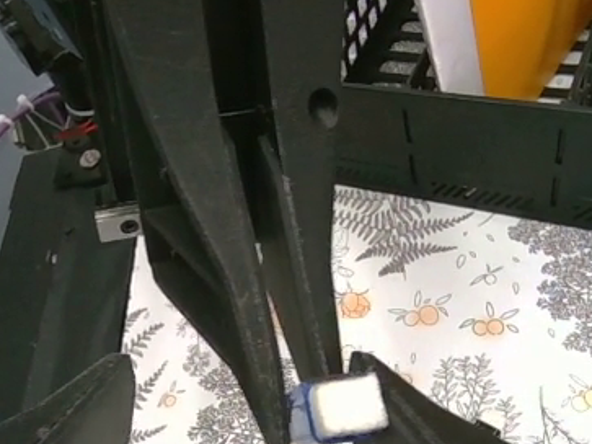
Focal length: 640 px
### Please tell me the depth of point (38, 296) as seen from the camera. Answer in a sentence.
Along the camera's viewing axis, point (38, 296) is 0.455 metres out.

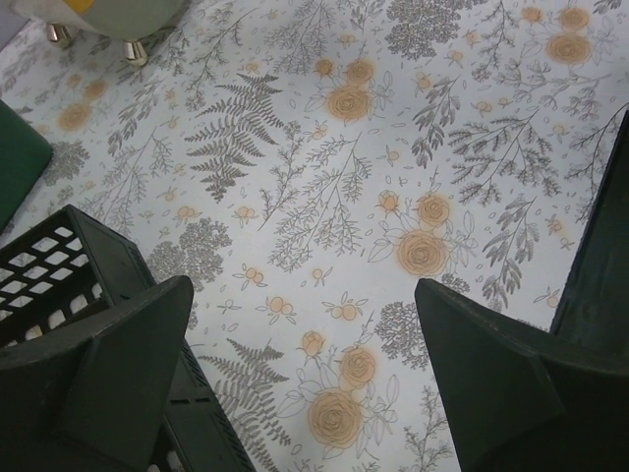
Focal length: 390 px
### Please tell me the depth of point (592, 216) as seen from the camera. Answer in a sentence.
Along the camera's viewing axis, point (592, 216) is 0.312 metres out.

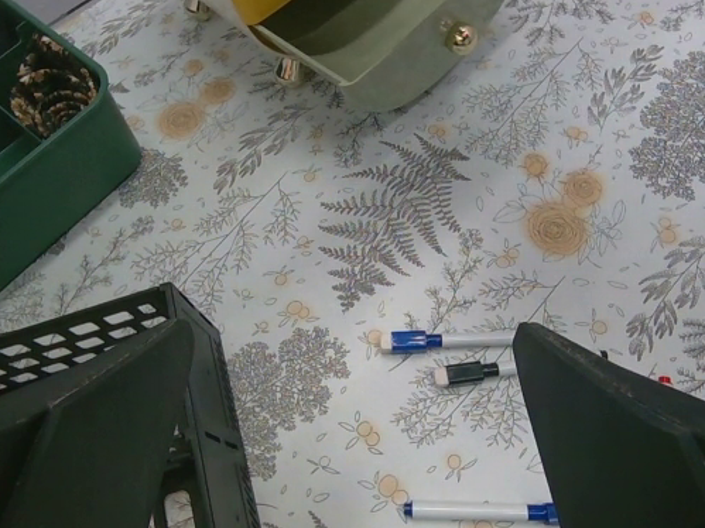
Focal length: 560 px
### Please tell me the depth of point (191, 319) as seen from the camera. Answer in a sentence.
Along the camera's viewing axis, point (191, 319) is 0.323 metres out.

